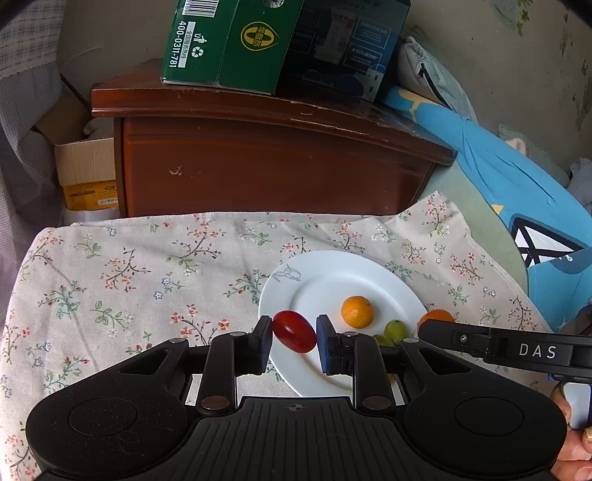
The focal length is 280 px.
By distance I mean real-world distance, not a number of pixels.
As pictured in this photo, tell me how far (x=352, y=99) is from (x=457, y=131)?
0.18 meters

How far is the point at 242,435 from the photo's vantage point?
0.05 meters

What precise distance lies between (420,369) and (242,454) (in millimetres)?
57

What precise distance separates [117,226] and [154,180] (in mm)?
71

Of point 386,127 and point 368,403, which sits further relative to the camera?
point 386,127

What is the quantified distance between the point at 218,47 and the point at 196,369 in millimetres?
251

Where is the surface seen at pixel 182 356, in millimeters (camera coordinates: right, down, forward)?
(-39, 34, 83)

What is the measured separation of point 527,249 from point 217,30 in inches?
16.77

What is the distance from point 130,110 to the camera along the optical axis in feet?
0.64

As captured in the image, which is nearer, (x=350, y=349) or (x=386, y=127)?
(x=350, y=349)

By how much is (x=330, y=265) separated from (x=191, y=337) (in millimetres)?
176

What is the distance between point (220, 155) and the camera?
0.28m

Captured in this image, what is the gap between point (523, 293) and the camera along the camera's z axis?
0.27m

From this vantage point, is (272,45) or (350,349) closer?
(350,349)

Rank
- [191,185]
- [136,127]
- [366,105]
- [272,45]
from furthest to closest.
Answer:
[366,105], [191,185], [136,127], [272,45]

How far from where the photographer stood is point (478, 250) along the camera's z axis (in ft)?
1.05

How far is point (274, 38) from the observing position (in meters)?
0.20

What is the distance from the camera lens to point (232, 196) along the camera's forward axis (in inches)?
12.84

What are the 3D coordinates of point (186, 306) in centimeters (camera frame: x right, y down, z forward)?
(-10.4, 4.9, 24.3)

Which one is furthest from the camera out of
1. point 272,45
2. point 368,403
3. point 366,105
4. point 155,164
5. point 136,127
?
point 366,105

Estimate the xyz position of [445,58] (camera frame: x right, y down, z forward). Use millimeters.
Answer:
(449, -597, 589)

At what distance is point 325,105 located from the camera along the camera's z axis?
0.907 ft

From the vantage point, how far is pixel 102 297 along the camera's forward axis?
0.709ft
